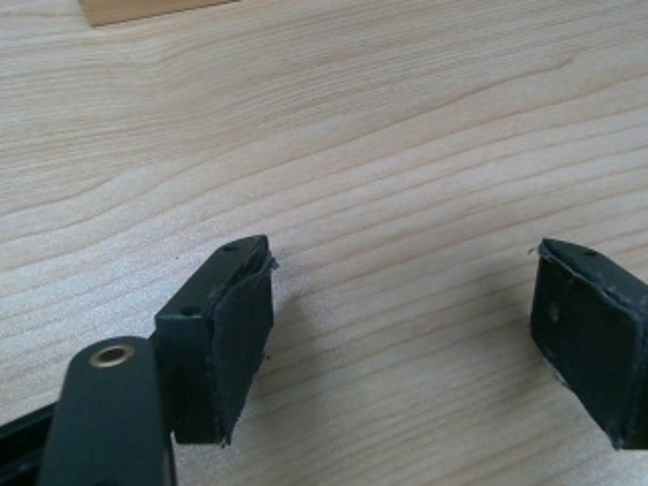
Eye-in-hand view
Please report the distance between the lens and the point at (357, 183). -> 13.0cm
Determine whether the point at (148, 146) is located at a distance greater than 7cm from the camera. -> yes
farther from camera: the point at (357, 333) or the point at (353, 163)? -> the point at (353, 163)
